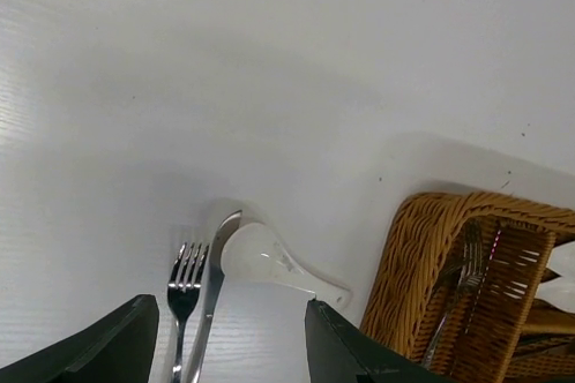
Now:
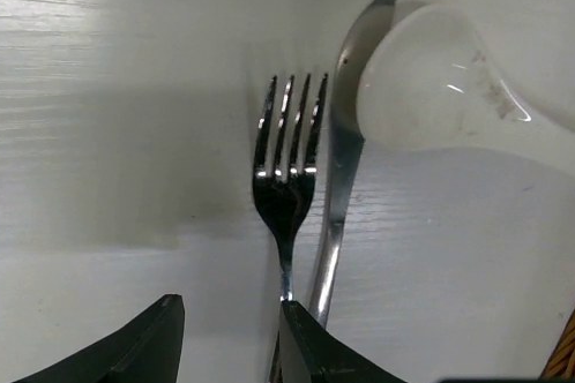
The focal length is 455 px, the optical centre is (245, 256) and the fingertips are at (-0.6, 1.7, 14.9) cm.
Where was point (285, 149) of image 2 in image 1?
[186, 274]
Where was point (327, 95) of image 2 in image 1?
[208, 252]
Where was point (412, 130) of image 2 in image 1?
[248, 272]
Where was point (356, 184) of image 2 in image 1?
[219, 296]
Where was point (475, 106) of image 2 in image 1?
[277, 264]
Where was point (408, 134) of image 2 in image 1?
[246, 273]
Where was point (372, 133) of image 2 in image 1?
[228, 272]
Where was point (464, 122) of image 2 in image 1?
[272, 271]
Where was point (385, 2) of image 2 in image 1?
[236, 216]
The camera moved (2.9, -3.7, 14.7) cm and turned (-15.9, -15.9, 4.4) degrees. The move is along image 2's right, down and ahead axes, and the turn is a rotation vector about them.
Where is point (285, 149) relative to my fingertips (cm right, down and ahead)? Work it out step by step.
Same point in image 1: (186, 274)
Lens distortion: small, but the shift is too small to rely on once the turn is undone
Depth by eye ≈ 15.4 cm
Right of the camera = (x - centre x) × depth / focal length = (285 - 245) × 15.4 / 455 = 1.4 cm
Down from the camera = (y - centre y) × depth / focal length = (149 - 256) × 15.4 / 455 = -3.6 cm
From the fingertips = (right, down, depth) - fingertips = (1.4, -3.6, 15.4) - (-0.6, 1.7, 14.9) = (2.0, -5.3, 0.5) cm
If I closed now, would that point be between the fingertips? no
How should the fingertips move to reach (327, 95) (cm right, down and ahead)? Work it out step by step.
Same point in image 1: (208, 252)
Lens distortion: small
Corrected for the turn = (208, 252) rotated by (15.9, 15.9, -4.4) degrees = (332, 118)
Disparity in y = 118 - 95 = 23 px
Pixels from centre = 118 - 256 = -138 px
Depth = (focal length × move down - pixels from centre × move ahead) / disparity = (455 × (-3.7) - (-138) × 14.7) / 23 = (-1683.5 - (-2028.6)) / 23 = 345.1 / 23 = 15.0 cm
Right of the camera = (x - centre x) × depth / focal length = (327 - 245) × 15.0 / 455 = 2.7 cm
Down from the camera = (y - centre y) × depth / focal length = (95 - 256) × 15.0 / 455 = -5.3 cm
From the fingertips = (right, down, depth) - fingertips = (2.7, -5.3, 15.0) - (-0.6, 1.7, 14.9) = (3.3, -7.0, 0.1) cm
If I closed now, would that point be between the fingertips? no
